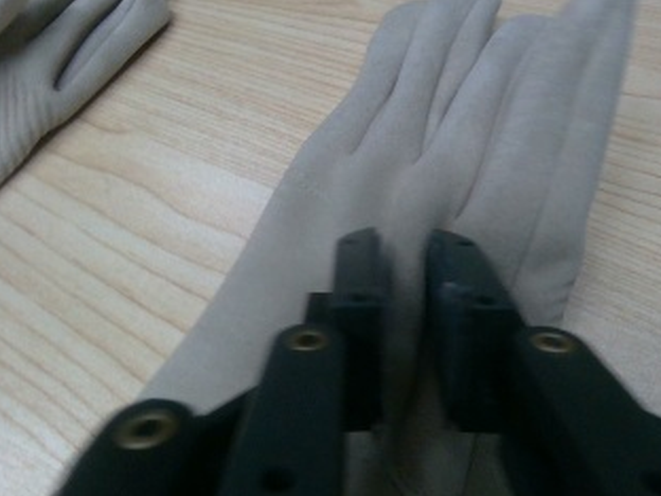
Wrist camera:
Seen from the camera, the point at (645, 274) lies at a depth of 11.5 centimeters.
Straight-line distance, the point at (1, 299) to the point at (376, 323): 11.5 centimeters.
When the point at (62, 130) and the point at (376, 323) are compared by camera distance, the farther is the point at (62, 130).
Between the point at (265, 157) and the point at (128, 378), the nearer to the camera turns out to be the point at (128, 378).
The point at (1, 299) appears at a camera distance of 13.2 centimeters.
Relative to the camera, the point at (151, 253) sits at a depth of 13.4 centimeters.
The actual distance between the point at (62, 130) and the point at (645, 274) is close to 18.7 centimeters.
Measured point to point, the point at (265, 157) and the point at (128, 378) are 7.5 centimeters apart.
